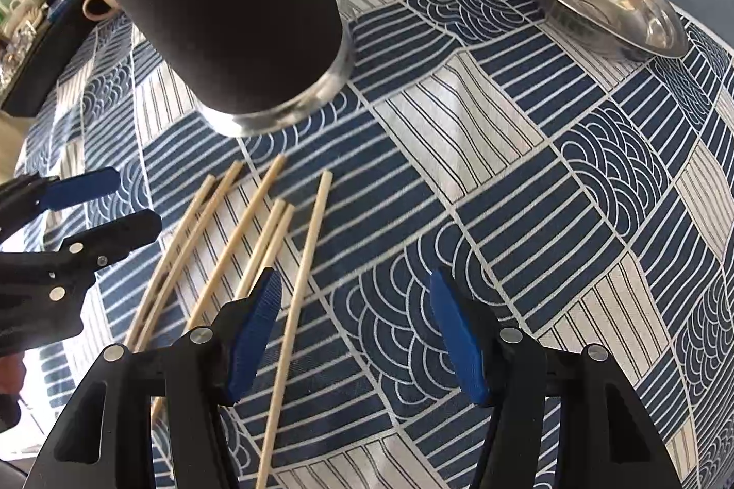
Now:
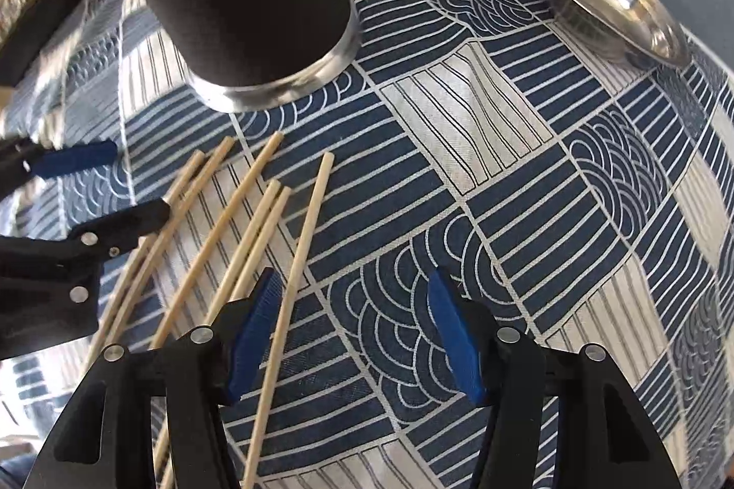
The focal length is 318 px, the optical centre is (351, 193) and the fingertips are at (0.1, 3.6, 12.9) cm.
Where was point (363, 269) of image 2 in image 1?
[361, 277]
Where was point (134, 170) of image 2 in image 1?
[154, 194]
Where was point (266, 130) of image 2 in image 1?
[271, 152]
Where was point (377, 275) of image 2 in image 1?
[374, 282]
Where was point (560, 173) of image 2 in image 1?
[551, 176]
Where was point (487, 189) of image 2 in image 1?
[476, 196]
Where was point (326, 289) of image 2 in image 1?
[329, 296]
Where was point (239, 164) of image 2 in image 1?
[248, 185]
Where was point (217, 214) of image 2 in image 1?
[230, 231]
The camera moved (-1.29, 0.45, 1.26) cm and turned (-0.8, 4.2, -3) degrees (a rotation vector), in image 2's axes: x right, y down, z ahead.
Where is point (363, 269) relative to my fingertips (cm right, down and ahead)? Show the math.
Match in image 1: (361, 277)
Lens distortion: small
With the camera's turn undone = (361, 277) rotated by (0.8, -4.2, 3) degrees = (333, 272)
Parallax in x = 333 − 363 = -30 px
Pixels from centre = 333 − 351 = -18 px
Depth = (focal length × move right − pixels from centre × move ahead) / parallax = (318 × (-1.29) − (-18) × 1.26) / (-30) = (-410.22 − (-22.68)) / (-30) = -387.54 / (-30) = 12.9 cm
Right of the camera = (x − centre x) × depth / focal length = (363 − 351) × 12.9 / 318 = 0.5 cm
Down from the camera = (y − centre y) × depth / focal length = (269 − 193) × 12.9 / 318 = 3.1 cm
Offset = (right, down, depth) − fingertips = (0.5, 3.1, 12.9) − (0.1, 3.6, 12.9) = (0.4, -0.5, 0.0) cm
Between the fingers? yes
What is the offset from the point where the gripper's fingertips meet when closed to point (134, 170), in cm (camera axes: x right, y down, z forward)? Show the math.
Match in image 1: (154, 194)
Lens distortion: too large to triangulate
Depth ≈ 15.6 cm
Right of the camera ≈ -12.8 cm
Down from the camera ≈ -1.4 cm
Offset = (right, down, depth) − fingertips = (-12.8, -1.4, 15.6) − (0.1, 3.6, 12.9) = (-12.9, -5.0, 2.7) cm
Between the fingers? no
